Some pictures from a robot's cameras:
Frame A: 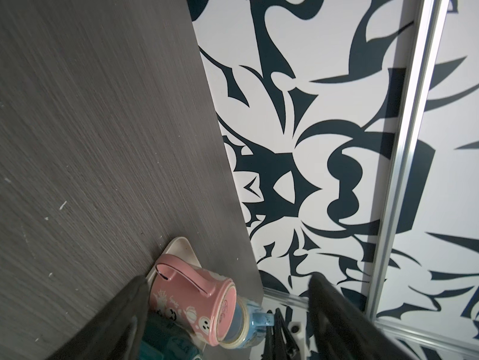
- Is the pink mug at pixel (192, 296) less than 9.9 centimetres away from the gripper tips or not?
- no
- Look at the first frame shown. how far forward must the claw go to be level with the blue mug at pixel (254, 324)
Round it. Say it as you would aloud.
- sixteen centimetres
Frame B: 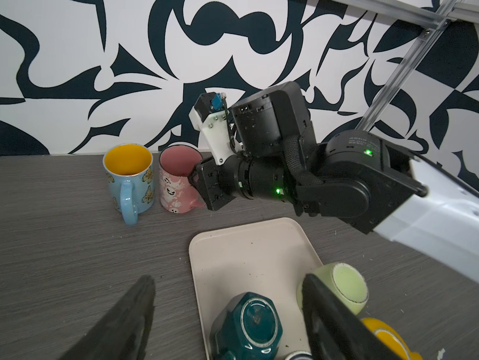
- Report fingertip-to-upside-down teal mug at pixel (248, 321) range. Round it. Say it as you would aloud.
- nineteen centimetres
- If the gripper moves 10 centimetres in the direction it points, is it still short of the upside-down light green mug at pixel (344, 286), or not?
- yes
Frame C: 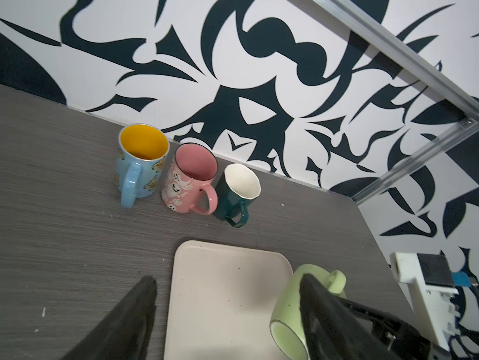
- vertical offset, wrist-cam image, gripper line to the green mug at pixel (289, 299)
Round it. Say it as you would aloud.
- down: eighteen centimetres
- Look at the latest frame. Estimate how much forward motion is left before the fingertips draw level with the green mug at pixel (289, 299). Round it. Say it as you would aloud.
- eleven centimetres
